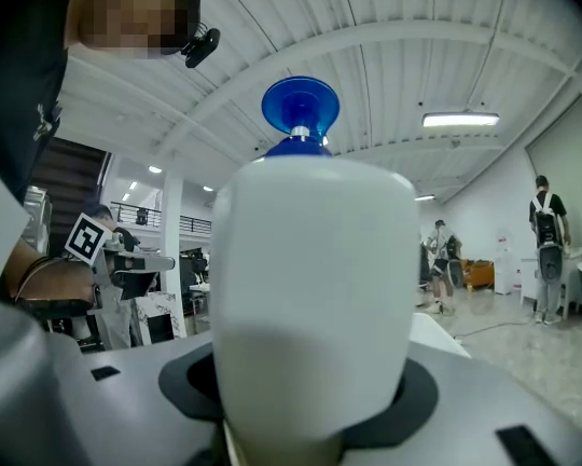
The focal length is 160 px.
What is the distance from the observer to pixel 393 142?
2307 mm

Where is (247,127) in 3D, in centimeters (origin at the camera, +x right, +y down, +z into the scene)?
(-59.3, -144.0, 200.8)

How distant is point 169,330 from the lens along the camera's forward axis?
1362mm

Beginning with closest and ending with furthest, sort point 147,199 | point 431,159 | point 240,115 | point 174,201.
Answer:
1. point 240,115
2. point 174,201
3. point 431,159
4. point 147,199

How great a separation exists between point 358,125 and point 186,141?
2.477 meters

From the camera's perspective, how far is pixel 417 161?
8.916 ft

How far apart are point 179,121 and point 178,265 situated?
6.395 feet

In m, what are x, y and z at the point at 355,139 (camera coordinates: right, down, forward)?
(1.006, -1.502, 2.333)

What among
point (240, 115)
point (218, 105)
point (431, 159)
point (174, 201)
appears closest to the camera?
point (218, 105)

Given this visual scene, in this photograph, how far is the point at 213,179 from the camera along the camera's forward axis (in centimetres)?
300.4

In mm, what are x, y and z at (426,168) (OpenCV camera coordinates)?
(3026, -1516, 2942)

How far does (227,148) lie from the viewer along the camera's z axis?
7.665ft

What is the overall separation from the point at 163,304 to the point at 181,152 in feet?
7.348

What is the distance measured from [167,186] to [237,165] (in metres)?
1.256

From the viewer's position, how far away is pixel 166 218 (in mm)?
2003

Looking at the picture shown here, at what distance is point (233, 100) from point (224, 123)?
386 mm

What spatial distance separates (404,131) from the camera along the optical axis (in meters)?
1.998

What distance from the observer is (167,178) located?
216.2 centimetres

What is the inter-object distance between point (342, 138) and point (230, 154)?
1817 mm

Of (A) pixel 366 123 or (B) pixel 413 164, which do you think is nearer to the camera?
(A) pixel 366 123

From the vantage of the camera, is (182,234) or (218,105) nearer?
(218,105)

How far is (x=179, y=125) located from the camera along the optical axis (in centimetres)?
162.8

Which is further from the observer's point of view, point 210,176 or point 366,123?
point 210,176
